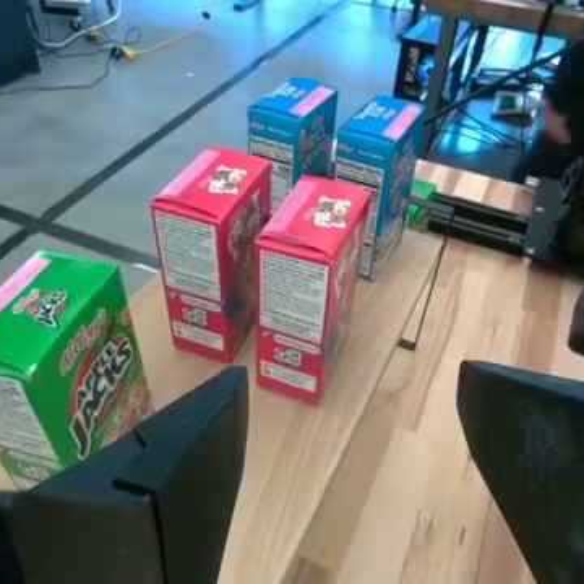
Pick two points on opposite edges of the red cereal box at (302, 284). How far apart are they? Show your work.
True size ≈ 13.6 cm
Edge pixels: (285, 393), (319, 179)
Size in pixels = √((319 - 285)² + (393 - 179)²) = 217 px
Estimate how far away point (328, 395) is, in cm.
34.9
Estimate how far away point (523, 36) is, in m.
3.048
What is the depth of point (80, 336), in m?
0.228
